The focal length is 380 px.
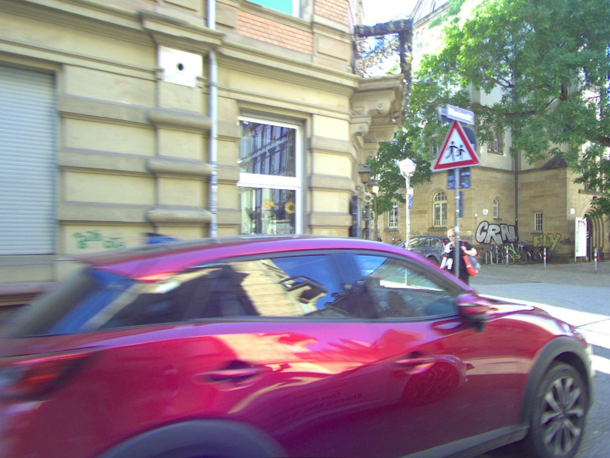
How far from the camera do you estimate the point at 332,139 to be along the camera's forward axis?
699 centimetres

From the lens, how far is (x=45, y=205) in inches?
196

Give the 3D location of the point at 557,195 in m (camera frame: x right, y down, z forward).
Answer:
(13.87, -1.75, 20.50)

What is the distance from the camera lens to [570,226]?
2055 centimetres

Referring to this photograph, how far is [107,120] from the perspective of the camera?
5091 millimetres

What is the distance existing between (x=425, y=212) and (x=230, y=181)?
19460 millimetres

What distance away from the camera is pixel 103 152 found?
16.3 ft

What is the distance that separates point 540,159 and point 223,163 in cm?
2151

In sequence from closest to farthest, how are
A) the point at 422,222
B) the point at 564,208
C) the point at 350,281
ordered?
1. the point at 350,281
2. the point at 564,208
3. the point at 422,222

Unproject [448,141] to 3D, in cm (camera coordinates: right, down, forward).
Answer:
(227, -132, 592)

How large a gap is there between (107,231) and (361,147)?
6.41m

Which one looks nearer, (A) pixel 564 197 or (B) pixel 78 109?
(B) pixel 78 109

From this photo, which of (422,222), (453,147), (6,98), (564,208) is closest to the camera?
(6,98)

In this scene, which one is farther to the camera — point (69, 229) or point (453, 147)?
point (453, 147)

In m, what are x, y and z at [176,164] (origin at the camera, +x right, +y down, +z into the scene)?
(-1.80, -0.87, 5.28)

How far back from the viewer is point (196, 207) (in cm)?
551

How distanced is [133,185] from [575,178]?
64.4 ft

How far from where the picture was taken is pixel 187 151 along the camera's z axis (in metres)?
5.49

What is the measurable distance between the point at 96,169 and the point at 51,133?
765mm

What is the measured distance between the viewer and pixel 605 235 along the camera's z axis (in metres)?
22.7

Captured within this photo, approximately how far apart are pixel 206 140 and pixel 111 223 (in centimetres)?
181

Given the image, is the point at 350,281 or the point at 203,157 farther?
the point at 203,157

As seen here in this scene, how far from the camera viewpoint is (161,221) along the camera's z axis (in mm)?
5297
